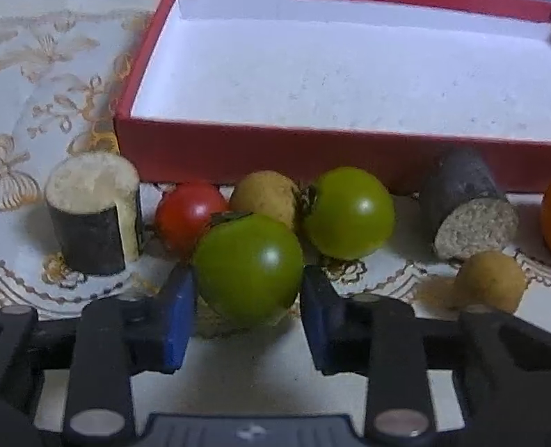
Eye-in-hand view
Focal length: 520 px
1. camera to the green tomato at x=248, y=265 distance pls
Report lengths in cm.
about 15.6 centimeters
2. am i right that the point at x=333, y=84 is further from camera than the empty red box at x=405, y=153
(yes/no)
yes
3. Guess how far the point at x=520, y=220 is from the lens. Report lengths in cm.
about 22.3 centimeters
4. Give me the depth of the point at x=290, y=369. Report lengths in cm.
about 16.6 centimeters
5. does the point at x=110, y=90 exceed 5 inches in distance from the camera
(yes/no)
yes
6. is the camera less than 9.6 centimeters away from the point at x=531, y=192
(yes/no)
no
